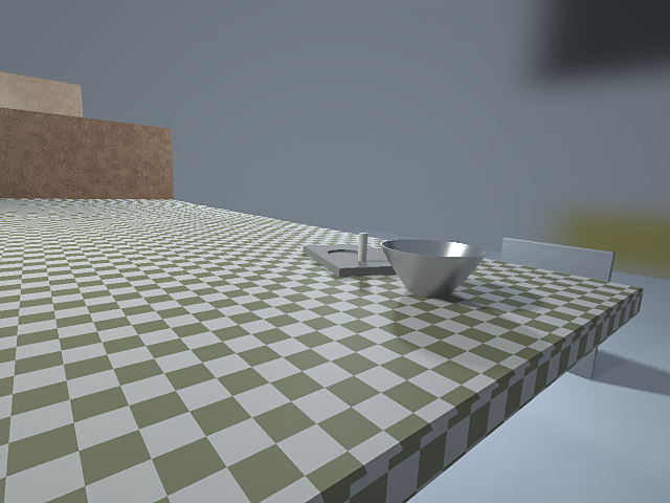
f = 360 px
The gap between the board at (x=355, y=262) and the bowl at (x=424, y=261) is 3.3 cm.
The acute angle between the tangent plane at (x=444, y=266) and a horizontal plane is 60°.
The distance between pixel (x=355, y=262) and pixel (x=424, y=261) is 12.7 cm.
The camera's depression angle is 10°.
